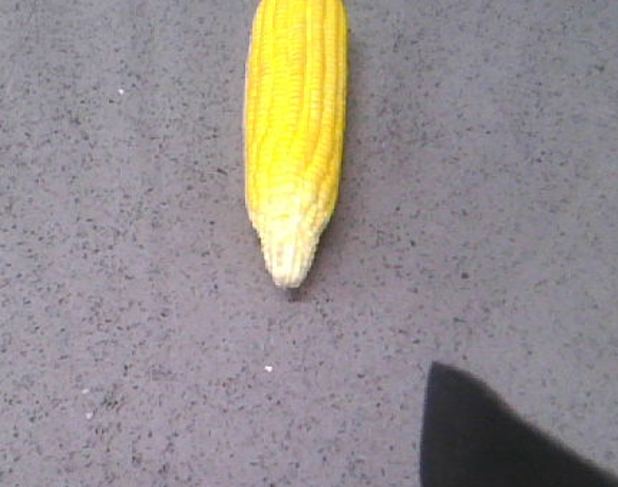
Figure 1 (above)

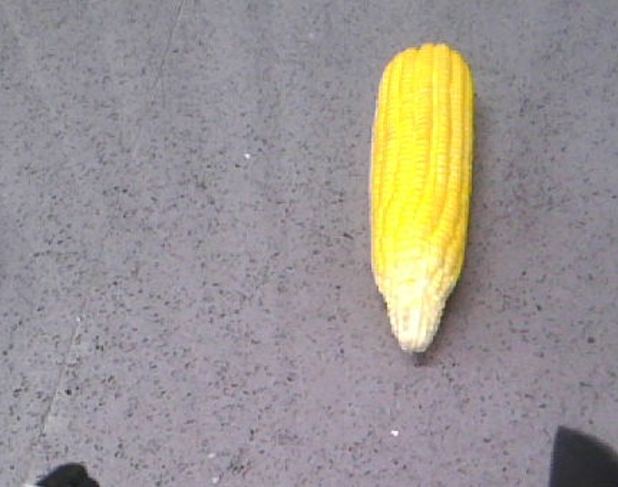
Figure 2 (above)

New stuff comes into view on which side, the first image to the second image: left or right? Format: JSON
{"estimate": "left"}
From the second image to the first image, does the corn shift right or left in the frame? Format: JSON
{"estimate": "left"}
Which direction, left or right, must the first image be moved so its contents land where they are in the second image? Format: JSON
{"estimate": "right"}
